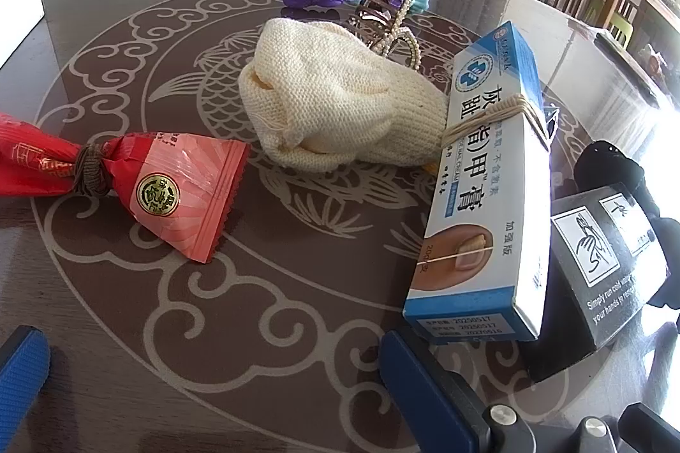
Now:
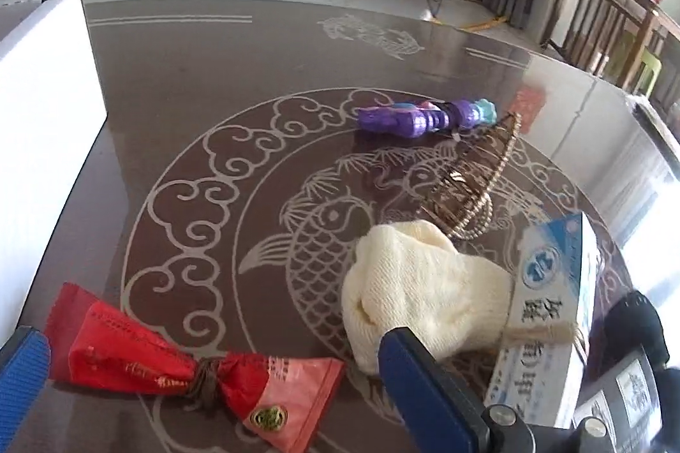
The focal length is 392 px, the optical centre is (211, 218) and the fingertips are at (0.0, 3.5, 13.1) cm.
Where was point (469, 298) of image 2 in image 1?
[387, 82]
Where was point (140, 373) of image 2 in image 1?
[24, 155]
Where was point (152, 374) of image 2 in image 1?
[34, 152]
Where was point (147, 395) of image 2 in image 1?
[39, 199]
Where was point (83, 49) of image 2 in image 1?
out of view
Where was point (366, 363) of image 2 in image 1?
[273, 144]
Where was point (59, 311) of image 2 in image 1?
out of view
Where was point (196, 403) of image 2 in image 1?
[91, 205]
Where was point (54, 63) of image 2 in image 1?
out of view
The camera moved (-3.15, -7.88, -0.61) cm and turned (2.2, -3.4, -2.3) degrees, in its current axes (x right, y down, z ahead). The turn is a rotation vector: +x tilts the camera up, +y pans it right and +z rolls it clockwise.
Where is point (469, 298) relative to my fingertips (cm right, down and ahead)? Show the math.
Same point in image 1: (387, 82)
Lens distortion: too large to triangulate
Depth by eye ≈ 13.7 cm
Right of the camera ≈ 10.9 cm
Down from the camera ≈ 3.4 cm
From the fingertips = (right, down, depth) - fingertips = (10.9, 3.4, 13.7) - (0.0, 3.5, 13.1) = (10.9, -0.1, 0.6) cm
Between the fingers? no
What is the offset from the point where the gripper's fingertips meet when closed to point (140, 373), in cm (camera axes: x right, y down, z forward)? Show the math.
Same point in image 1: (24, 155)
Lens distortion: too large to triangulate
Depth by eye ≈ 14.6 cm
Right of the camera ≈ -2.8 cm
Down from the camera ≈ 6.2 cm
From the fingertips = (right, down, depth) - fingertips = (-2.8, 6.2, 14.6) - (0.0, 3.5, 13.1) = (-2.8, 2.7, 1.5) cm
Between the fingers? no
